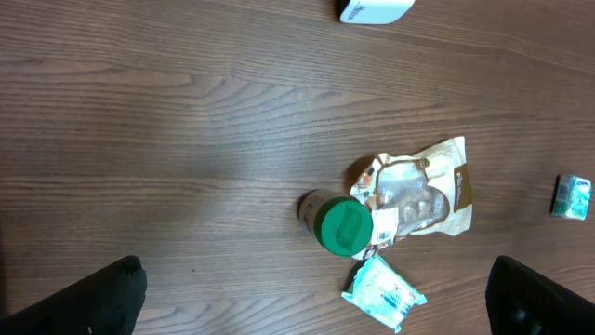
measured depth of the spot at pixel (178,294) (cm) = 37.2
measured depth of the spot at pixel (122,304) (cm) = 8.9
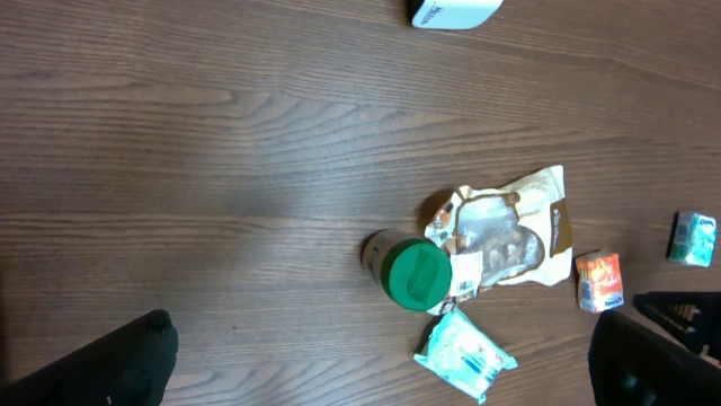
measured depth of the spot at pixel (625,129) (cm) = 51.3
measured depth of the spot at pixel (181,328) (cm) = 36.0
